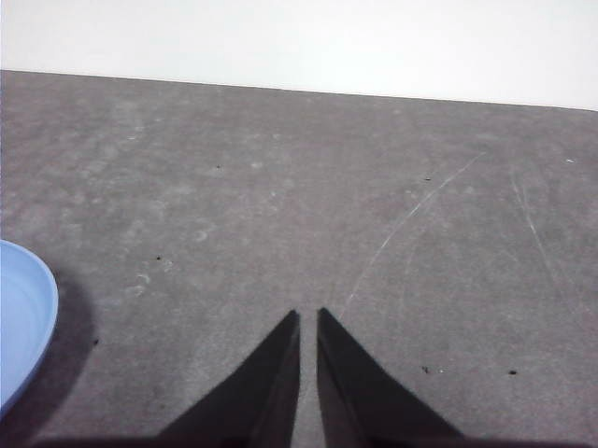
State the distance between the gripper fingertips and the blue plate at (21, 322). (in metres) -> About 0.215 m.
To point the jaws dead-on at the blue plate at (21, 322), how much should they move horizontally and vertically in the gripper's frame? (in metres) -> Left by 0.170 m and down by 0.074 m.
